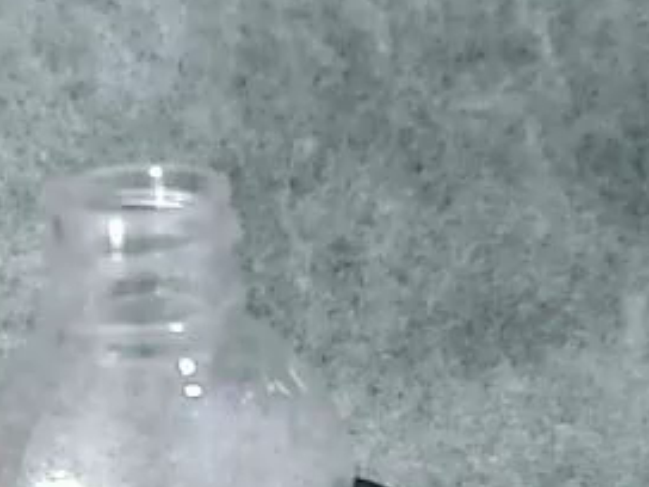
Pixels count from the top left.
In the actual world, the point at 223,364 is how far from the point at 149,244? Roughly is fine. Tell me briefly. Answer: A string stretched from the point at 223,364 to the point at 149,244 would measure 17 mm.
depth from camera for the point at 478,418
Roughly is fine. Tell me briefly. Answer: The point at 478,418 appears at a camera distance of 154 mm.
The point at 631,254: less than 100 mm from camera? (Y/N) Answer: N.
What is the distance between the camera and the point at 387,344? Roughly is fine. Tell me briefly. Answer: From the viewpoint of this photo, the point at 387,344 is 150 mm away.
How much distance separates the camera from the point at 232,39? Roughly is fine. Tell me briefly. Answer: From where the picture was taken, the point at 232,39 is about 138 mm away.
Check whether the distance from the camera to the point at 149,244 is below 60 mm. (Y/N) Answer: N.
